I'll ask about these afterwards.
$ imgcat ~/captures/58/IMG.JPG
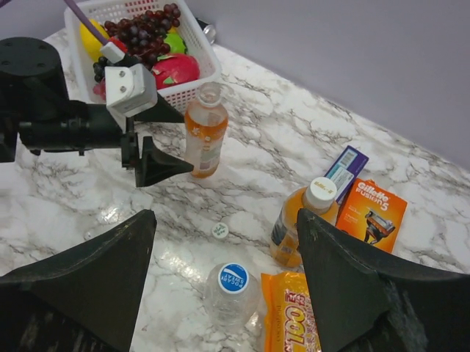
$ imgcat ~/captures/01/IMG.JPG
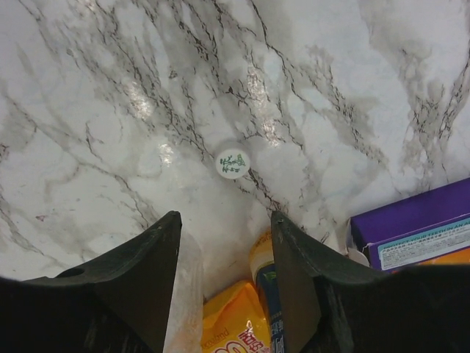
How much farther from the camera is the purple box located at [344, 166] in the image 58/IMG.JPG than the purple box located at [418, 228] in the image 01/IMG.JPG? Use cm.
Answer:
28.5
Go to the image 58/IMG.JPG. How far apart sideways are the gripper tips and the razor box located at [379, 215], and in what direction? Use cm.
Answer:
right: 26.0
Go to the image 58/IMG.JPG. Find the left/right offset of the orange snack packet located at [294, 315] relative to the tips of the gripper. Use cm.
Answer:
right: 8.1
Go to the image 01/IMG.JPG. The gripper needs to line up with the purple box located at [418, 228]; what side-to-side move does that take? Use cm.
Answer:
right: 16.7
